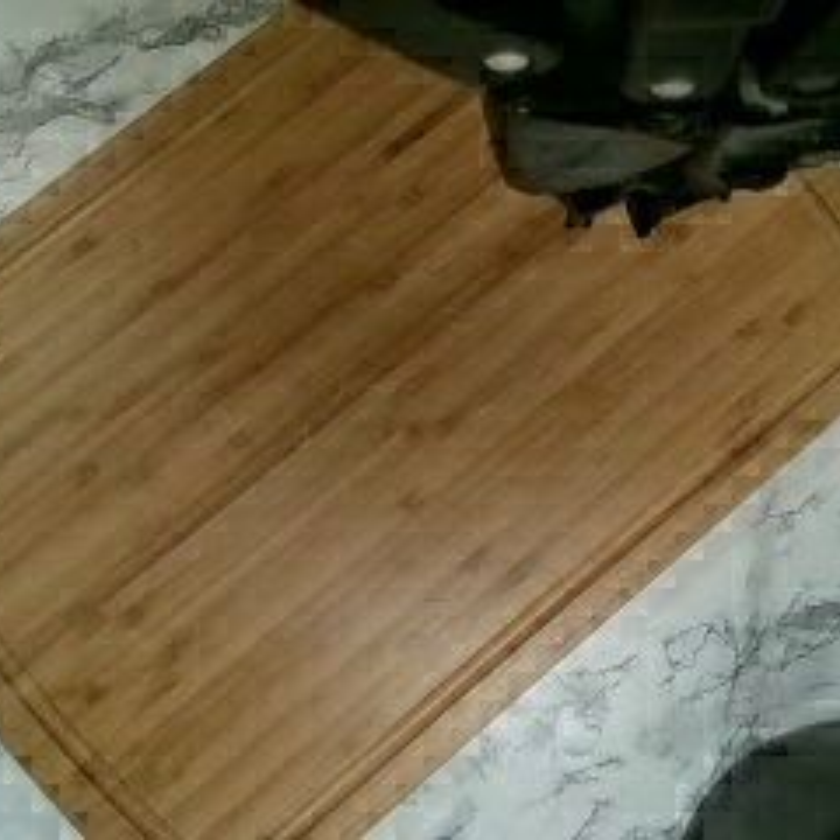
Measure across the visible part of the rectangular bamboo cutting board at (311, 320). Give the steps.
Actual span ≈ 29.4 cm
Edges: (146, 117), (577, 647)
Apparent span = √((577 − 146)² + (647 − 117)²) = 683 px
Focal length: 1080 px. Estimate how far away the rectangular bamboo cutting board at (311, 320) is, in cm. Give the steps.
Depth = focal length × actual span ÷ apparent span = 1080 × 29.4 ÷ 683 = 46.5 cm
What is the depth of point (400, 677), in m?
0.436
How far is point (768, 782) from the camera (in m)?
0.400
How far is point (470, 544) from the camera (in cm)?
44.4
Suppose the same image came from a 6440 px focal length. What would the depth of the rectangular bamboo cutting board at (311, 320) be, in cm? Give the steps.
Depth = focal length × actual span ÷ apparent span = 6440 × 29.4 ÷ 683 = 277.2 cm
